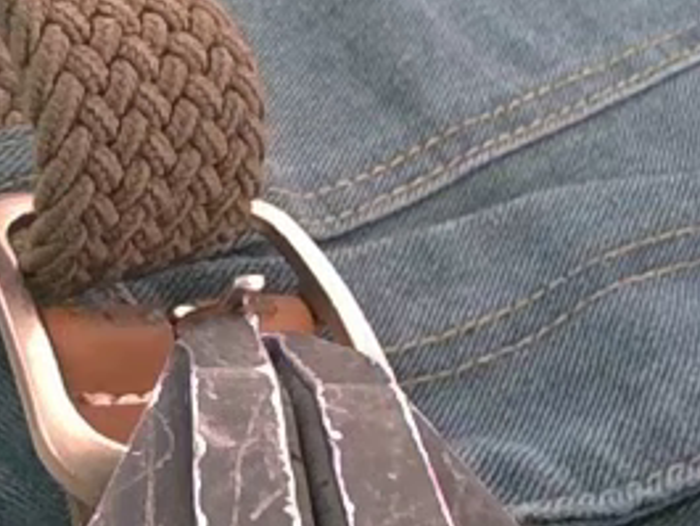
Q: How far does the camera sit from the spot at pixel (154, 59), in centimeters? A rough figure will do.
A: 11
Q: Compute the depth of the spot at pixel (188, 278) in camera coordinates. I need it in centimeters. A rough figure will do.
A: 12
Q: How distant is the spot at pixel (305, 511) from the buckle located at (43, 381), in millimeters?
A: 50
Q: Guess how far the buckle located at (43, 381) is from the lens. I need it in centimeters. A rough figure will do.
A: 11
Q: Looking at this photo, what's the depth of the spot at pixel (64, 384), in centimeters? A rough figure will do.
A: 11
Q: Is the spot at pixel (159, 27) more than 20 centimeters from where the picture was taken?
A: No.
